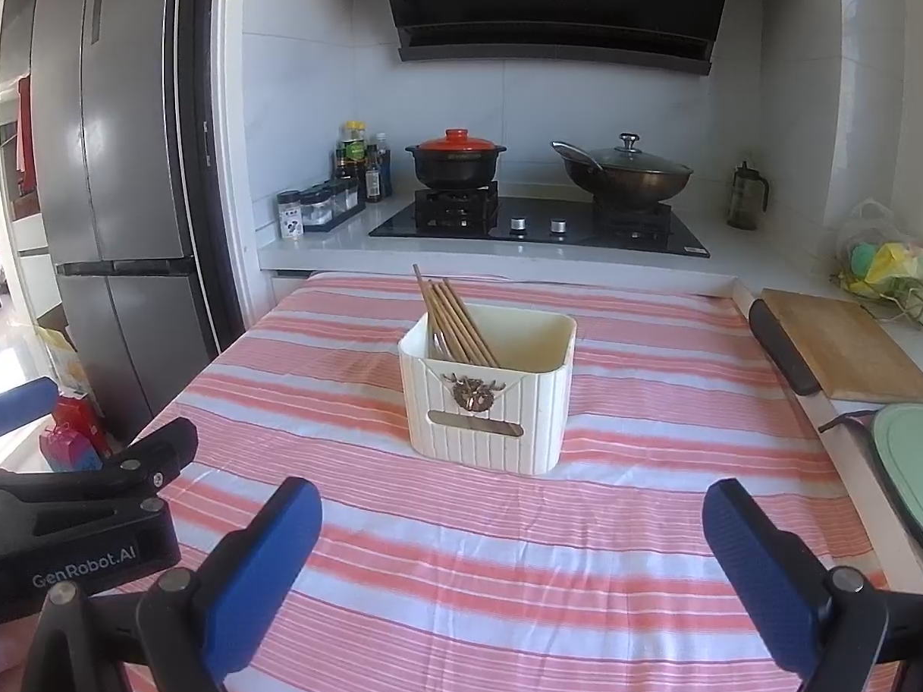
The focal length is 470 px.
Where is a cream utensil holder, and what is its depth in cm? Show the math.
Pixel: (469, 414)
Endpoints: (402, 378), (568, 396)
Span in pixels = √((568 − 402)² + (396 − 378)²) = 167 px
Physical span ≈ 15.7 cm
Distance = focal length × physical span / span in pixels = 470 × 15.7 / 167 = 44.2 cm
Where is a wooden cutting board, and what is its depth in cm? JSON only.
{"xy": [844, 346], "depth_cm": 55.3}
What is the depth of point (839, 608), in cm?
6.1
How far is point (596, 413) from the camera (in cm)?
54.3
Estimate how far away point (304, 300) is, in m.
0.81
